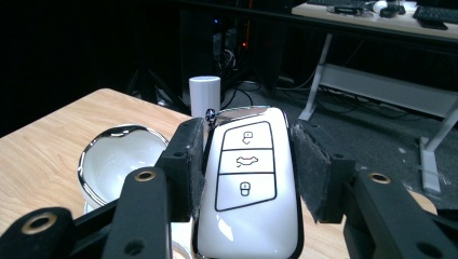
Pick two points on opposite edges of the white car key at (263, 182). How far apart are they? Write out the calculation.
Actual span ≈ 3.2 cm
Endpoints: (206, 182), (294, 182)
Span in the image = 294 - 206 = 88 px
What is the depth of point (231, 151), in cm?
9.3
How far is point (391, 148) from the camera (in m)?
1.452
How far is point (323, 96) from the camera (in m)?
1.928
